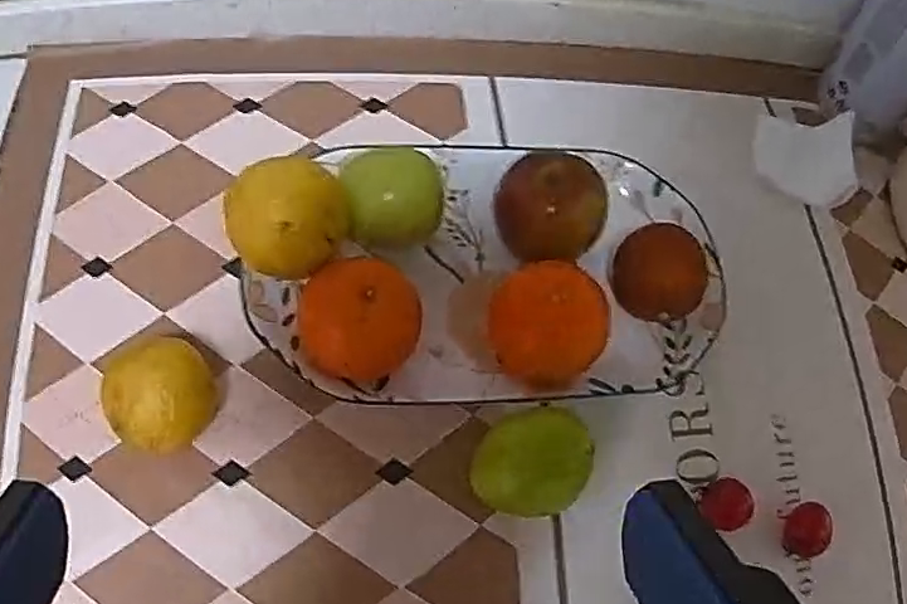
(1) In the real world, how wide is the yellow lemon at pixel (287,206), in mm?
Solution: About 62mm.
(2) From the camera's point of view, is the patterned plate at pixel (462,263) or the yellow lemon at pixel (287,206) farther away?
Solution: The patterned plate.
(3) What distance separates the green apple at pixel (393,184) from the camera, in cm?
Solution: About 40.1cm.
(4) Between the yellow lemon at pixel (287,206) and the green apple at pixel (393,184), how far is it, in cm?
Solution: About 6.4cm.
